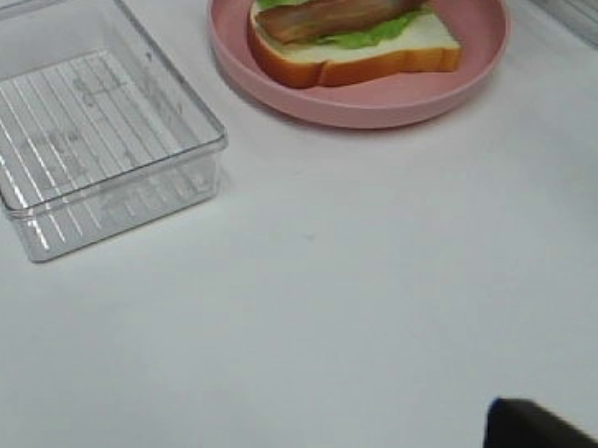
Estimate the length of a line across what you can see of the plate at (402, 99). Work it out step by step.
Physical size: about 20.5 cm
Opposite edges: (210, 30), (508, 30)
Size in pixels = 508 - 210 = 298 px
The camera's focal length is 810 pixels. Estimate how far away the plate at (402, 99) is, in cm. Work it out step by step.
Depth = focal length * physical size / size in pixels = 810 * 20.5 / 298 = 55.7 cm
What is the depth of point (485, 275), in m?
0.455
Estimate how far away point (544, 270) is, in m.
0.457
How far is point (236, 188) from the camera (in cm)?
50.4
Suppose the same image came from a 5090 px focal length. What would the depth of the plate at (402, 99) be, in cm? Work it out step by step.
Depth = focal length * physical size / size in pixels = 5090 * 20.5 / 298 = 350.2 cm
